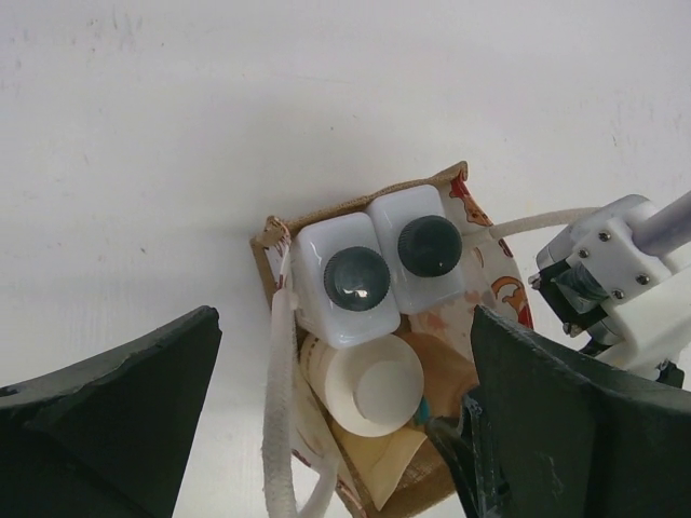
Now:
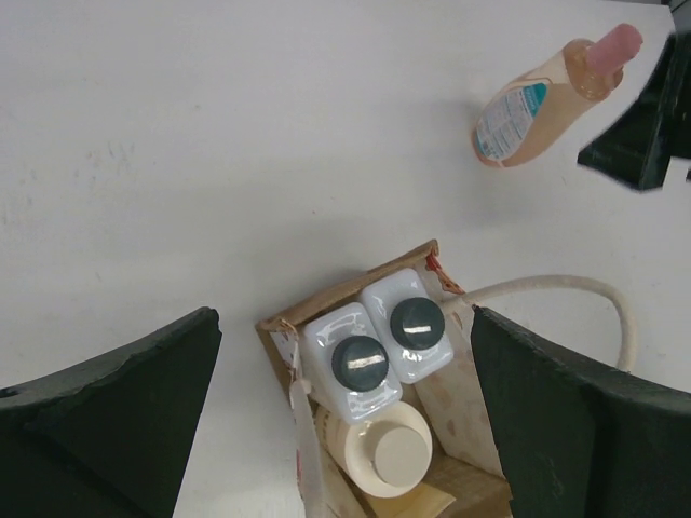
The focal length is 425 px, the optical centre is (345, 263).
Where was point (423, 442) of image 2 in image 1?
[413, 380]
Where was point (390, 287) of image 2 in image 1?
[404, 202]
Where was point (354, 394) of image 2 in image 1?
[344, 313]
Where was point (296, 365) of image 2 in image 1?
[284, 271]
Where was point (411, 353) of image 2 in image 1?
[417, 280]
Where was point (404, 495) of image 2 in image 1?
[384, 438]
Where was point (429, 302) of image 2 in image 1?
[446, 223]
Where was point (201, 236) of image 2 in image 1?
[204, 135]
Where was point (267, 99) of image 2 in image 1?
out of view
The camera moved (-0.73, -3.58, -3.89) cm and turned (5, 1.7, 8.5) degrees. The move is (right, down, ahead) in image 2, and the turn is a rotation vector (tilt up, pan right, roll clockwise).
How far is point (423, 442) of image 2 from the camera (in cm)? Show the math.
Match in image 1: (413, 380)
Lens distortion: small
Without the rotation = (413, 380) rotated by (-5, -1.7, -8.5) degrees = (422, 409)
Parallax in y = 409 − 442 = -33 px
Pixels from centre = 409 − 263 = 146 px
Depth = (focal length × move down − pixels from centre × move ahead) / parallax = (425 × (-3.58) − 146 × (-3.89)) / (-33) = (-1521.5 − (-567.94)) / (-33) = -953.56 / (-33) = 28.9 cm
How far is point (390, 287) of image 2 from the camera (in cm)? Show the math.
Match in image 1: (404, 202)
Lens distortion: small
Without the rotation = (404, 202) rotated by (-5, -1.7, -8.5) degrees = (384, 232)
Parallax in y = 232 − 287 = -55 px
Pixels from centre = 232 − 263 = -31 px
Depth = (focal length × move down − pixels from centre × move ahead) / parallax = (425 × (-3.58) − (-31) × (-3.89)) / (-55) = (-1521.5 − 120.59) / (-55) = -1642.09 / (-55) = 29.9 cm
